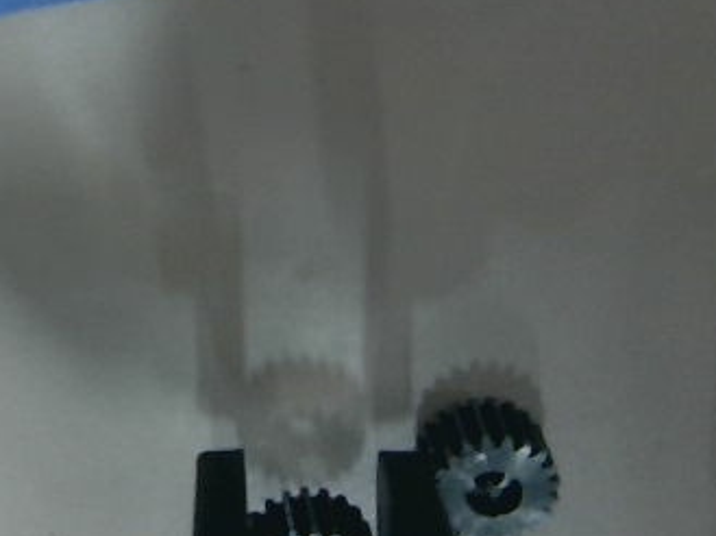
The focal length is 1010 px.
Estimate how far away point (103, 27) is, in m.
0.144
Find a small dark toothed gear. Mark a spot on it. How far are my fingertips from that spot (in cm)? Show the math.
Where the fingertips would meet: at (310, 514), depth ≈ 16.0 cm
Small dark toothed gear: at (484, 447), depth ≈ 16.0 cm
Ahead = object depth − fingertip depth = 16.0 − 16.0 = 0.0 cm
Right of the fingertips ≈ 2.8 cm
Down from the fingertips ≈ -1.1 cm
Straight-line distance = √(ahead² + right² + down²) = √(0.0² + 2.8² + (-1.1)²) = 3.0 cm
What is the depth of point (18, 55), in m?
0.146
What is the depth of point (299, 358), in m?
0.165
